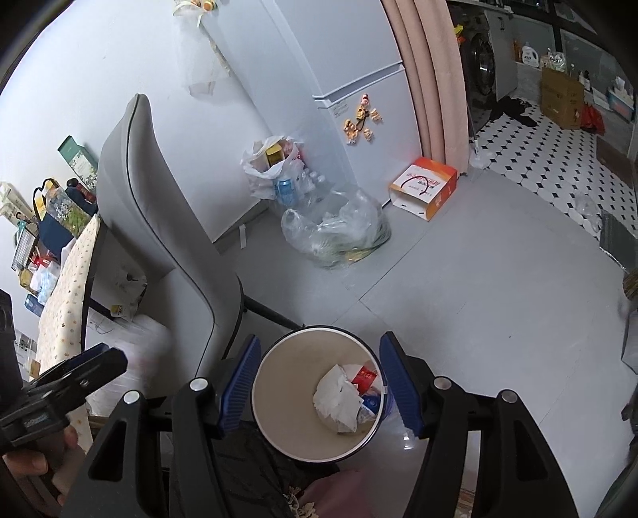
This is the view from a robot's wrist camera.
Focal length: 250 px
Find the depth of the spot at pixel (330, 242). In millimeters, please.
894 mm
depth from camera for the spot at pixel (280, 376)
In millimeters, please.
463 mm
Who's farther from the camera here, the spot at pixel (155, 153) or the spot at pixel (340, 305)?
The spot at pixel (340, 305)
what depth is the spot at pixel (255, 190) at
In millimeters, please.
1034 mm
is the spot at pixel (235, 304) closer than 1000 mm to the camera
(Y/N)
Y
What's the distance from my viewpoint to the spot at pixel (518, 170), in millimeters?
869 mm
